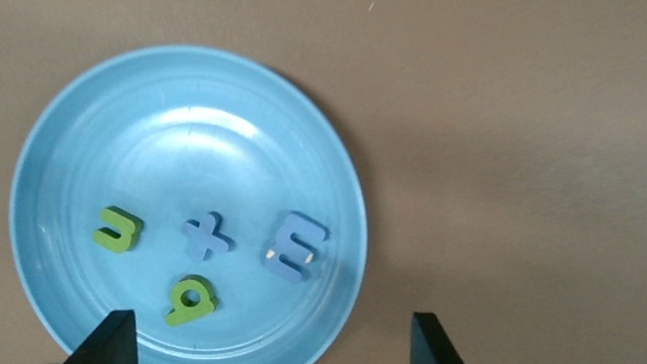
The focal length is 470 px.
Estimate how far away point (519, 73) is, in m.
0.25
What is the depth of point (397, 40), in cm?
25.5
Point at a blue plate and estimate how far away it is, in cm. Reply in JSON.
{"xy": [70, 159], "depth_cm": 26.7}
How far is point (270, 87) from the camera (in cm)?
24.3
